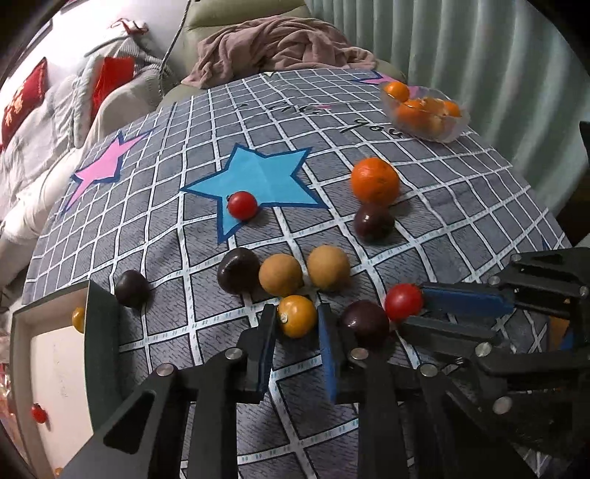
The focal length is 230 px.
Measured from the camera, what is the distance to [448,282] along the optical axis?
130 mm

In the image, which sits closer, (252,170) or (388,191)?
(388,191)

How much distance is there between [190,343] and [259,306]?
50mm

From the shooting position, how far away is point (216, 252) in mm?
153

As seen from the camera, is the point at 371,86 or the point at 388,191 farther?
the point at 371,86

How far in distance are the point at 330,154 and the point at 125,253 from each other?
0.706 ft

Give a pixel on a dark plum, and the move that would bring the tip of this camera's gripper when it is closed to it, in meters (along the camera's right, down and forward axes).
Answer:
(365, 322), offset (0.034, 0.000, -0.025)

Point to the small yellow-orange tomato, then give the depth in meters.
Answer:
(297, 317), 0.110 meters

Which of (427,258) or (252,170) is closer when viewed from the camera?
(427,258)

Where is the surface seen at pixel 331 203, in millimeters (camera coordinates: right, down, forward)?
(26, -38, 174)

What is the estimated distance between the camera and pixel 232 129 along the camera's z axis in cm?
25.3

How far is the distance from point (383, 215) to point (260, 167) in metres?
0.124

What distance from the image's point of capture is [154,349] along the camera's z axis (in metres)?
0.117

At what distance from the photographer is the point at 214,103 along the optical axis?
326mm

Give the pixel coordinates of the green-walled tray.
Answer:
[101, 332]

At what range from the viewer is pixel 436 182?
0.599 feet

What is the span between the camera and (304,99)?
0.294 metres

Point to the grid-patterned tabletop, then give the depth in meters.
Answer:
(443, 221), 0.157 meters

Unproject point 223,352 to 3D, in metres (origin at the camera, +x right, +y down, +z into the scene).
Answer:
(-0.029, 0.039, 0.079)

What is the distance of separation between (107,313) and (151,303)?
37 millimetres

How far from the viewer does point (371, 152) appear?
0.207 metres
